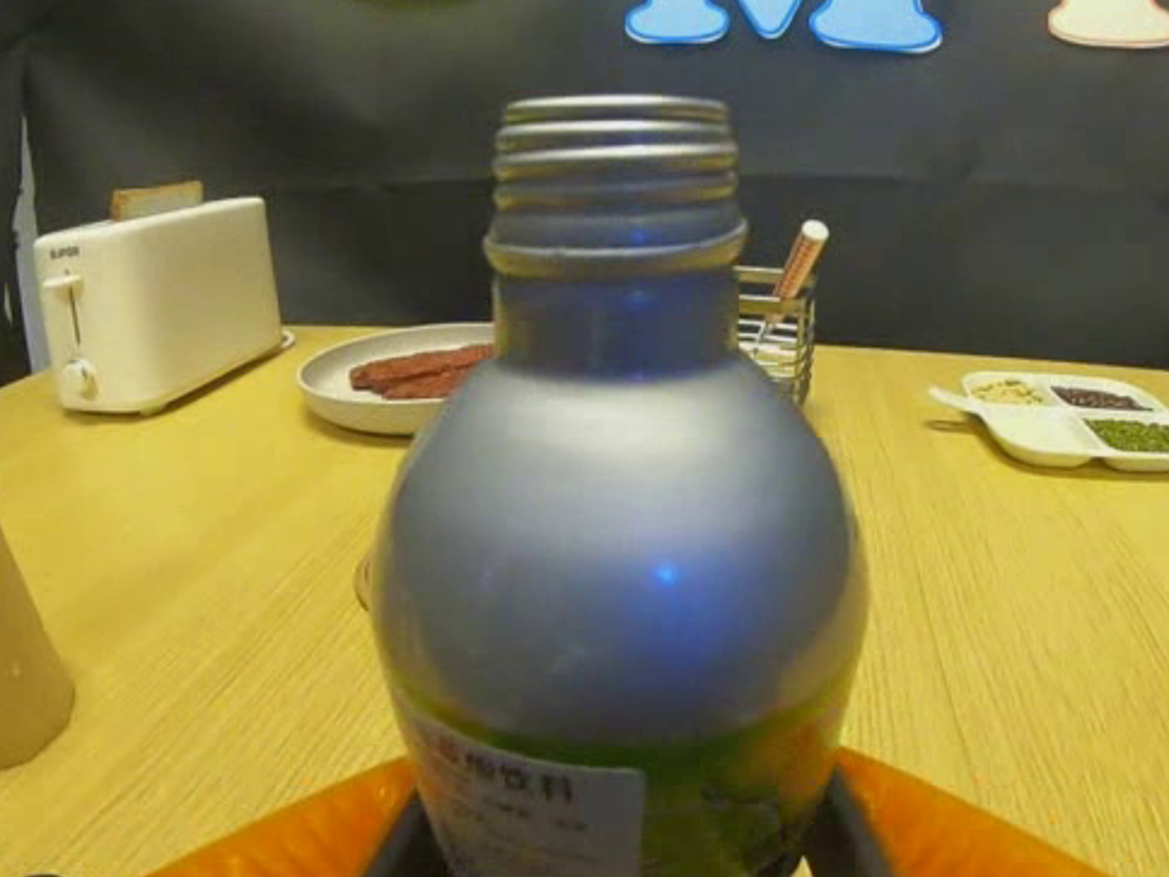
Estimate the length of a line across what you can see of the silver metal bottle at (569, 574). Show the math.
True size ≈ 5.9 cm
Edges: (376, 621), (845, 508)
Size in pixels = √((845 − 376)² + (621 − 508)²) = 482 px
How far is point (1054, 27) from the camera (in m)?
0.584
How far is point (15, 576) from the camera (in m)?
0.196
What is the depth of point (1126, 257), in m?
0.632
